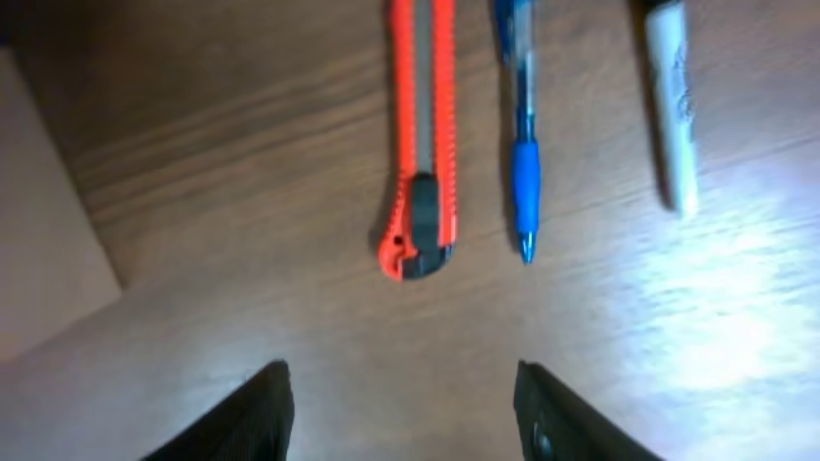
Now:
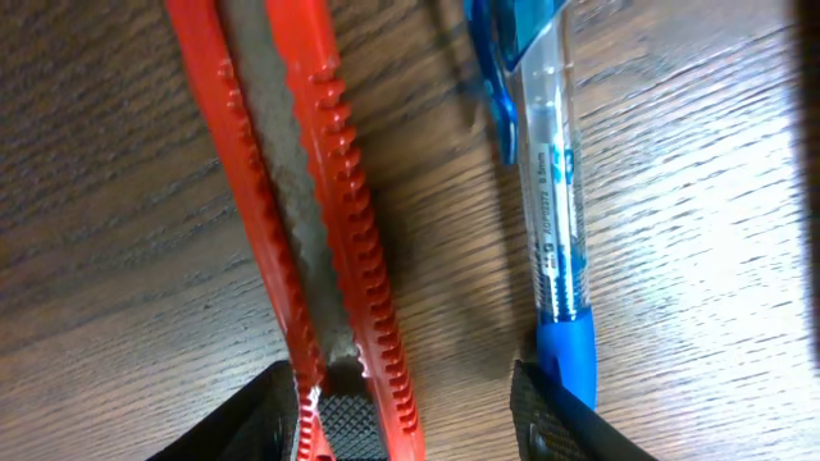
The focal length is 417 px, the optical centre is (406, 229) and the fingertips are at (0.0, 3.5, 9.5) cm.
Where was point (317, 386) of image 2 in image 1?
[409, 179]
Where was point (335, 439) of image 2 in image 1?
[416, 209]
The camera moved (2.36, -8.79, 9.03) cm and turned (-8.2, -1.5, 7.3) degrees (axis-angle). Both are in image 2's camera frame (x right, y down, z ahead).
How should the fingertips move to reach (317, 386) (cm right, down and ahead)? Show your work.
In image 1: (409, 179)
Lens distortion: small
Corrected for the turn = (409, 179) rotated by (8.2, 1.5, -7.3) degrees = (410, 116)
Shift in y = 116 - 386 = -270 px
Pixels from centre = 116 - 229 = -113 px
Depth = (focal length * move down - pixels from centre * move ahead) / shift = (417 * (-8.79) - (-113) * 9.03) / (-270) = (-3665.43 - (-1020.39)) / (-270) = -2645.04 / (-270) = 9.8 cm
Right of the camera = (x - centre x) * depth / focal length = (317 - 406) * 9.8 / 417 = -2.1 cm
Down from the camera = (y - centre y) * depth / focal length = (386 - 229) * 9.8 / 417 = 3.7 cm
From the fingertips = (right, down, depth) - fingertips = (-2.1, 3.7, 9.8) - (0.0, 3.5, 9.5) = (-2.1, 0.2, 0.3) cm
Is that point where the fingertips would close? maybe
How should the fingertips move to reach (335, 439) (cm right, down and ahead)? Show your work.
In image 1: (416, 209)
Lens distortion: small
Corrected for the turn = (416, 209) rotated by (8.2, 1.5, -7.3) degrees = (421, 147)
Shift in y = 147 - 439 = -292 px
Pixels from centre = 147 - 229 = -82 px
Depth = (focal length * move down - pixels from centre * move ahead) / shift = (417 * (-8.79) - (-82) * 9.03) / (-292) = (-3665.43 - (-740.46)) / (-292) = -2924.97 / (-292) = 10.0 cm
Right of the camera = (x - centre x) * depth / focal length = (335 - 406) * 10.0 / 417 = -1.7 cm
Down from the camera = (y - centre y) * depth / focal length = (439 - 229) * 10.0 / 417 = 5.0 cm
From the fingertips = (right, down, depth) - fingertips = (-1.7, 5.0, 10.0) - (0.0, 3.5, 9.5) = (-1.7, 1.5, 0.5) cm
Is that point where the fingertips would close? maybe
